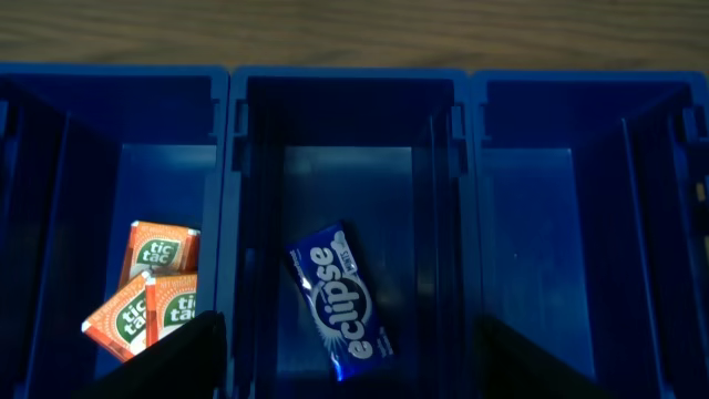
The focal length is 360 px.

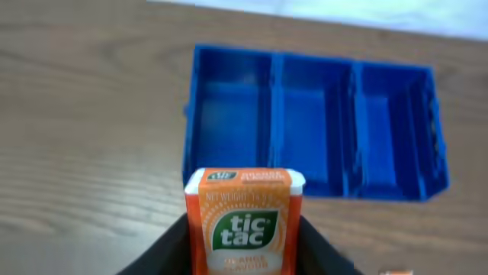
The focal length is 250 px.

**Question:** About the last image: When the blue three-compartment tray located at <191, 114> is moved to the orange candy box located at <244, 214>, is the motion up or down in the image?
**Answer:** Down.

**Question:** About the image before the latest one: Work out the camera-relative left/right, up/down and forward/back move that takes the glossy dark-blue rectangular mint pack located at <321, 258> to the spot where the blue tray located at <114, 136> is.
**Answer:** 0.121 meters left, 0.068 meters up, 0.015 meters forward.

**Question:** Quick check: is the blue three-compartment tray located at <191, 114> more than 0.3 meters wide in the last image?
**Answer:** No.

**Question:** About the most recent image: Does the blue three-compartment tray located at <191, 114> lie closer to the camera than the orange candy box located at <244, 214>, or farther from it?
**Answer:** Farther.

